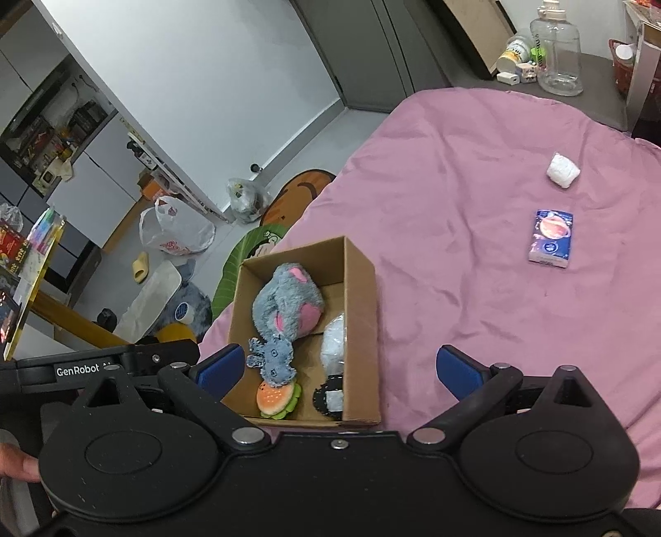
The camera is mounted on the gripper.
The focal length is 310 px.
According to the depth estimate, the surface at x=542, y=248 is twelve inches from the camera.
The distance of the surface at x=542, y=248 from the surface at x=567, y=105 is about thirteen inches.
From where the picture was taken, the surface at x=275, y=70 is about forty-seven inches away.
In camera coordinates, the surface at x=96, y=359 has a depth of five inches.
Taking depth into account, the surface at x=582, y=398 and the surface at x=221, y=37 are fifty-eight inches apart.
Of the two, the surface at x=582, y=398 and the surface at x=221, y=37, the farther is the surface at x=221, y=37.
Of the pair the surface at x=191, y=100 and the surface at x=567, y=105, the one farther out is the surface at x=191, y=100.
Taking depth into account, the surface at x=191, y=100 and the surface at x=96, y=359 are fifty inches apart.
